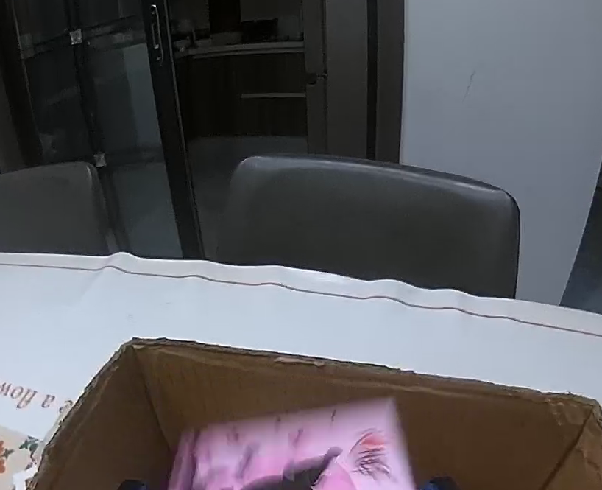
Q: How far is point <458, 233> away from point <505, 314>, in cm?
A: ~10.7 centimeters
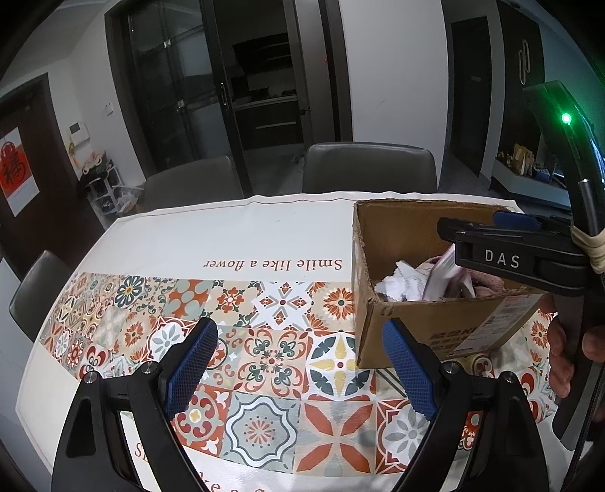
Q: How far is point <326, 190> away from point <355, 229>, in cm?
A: ~41.3 centimeters
